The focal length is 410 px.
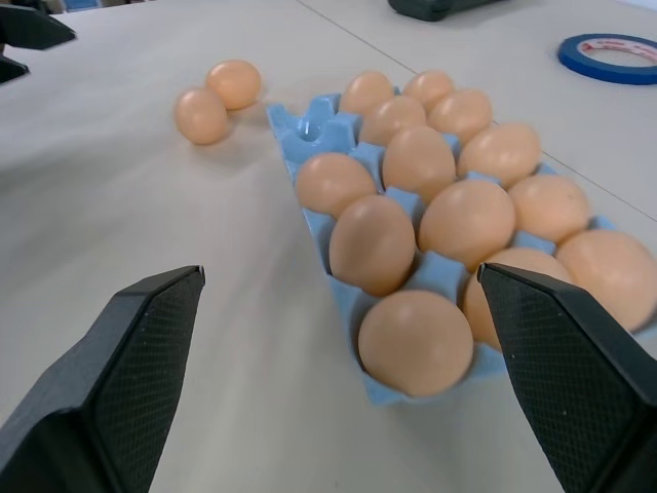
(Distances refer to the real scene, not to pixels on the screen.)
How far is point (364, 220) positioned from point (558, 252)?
88 mm

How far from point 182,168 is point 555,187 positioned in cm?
24.1

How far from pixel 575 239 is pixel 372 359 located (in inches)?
4.21

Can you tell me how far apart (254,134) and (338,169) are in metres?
0.15

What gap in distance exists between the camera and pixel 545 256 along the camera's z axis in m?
0.16

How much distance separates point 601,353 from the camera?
61 mm

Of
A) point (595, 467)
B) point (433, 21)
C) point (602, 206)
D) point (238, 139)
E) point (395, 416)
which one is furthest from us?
point (433, 21)

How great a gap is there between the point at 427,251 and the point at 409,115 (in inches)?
3.94

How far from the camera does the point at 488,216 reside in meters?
0.18

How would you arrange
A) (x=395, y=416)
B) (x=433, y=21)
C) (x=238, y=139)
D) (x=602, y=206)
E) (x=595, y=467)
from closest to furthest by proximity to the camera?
(x=595, y=467)
(x=395, y=416)
(x=602, y=206)
(x=238, y=139)
(x=433, y=21)

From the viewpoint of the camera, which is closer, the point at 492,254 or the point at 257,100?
the point at 492,254

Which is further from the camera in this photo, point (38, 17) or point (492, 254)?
point (38, 17)

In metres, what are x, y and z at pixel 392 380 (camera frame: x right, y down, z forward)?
(0.025, 0.047, 0.142)

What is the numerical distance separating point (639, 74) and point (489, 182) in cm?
32.8

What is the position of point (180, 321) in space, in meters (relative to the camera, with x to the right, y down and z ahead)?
(-0.030, 0.016, 0.086)

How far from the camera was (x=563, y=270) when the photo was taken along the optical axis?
158 mm

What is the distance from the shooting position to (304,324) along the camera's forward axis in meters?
0.20

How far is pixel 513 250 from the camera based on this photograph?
0.17 m

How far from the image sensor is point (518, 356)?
0.08 meters

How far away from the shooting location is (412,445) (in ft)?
0.50

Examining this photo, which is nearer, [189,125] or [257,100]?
[189,125]

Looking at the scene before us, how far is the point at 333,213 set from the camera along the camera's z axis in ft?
0.66

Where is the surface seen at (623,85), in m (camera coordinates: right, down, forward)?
(0.292, -0.156, 0.389)
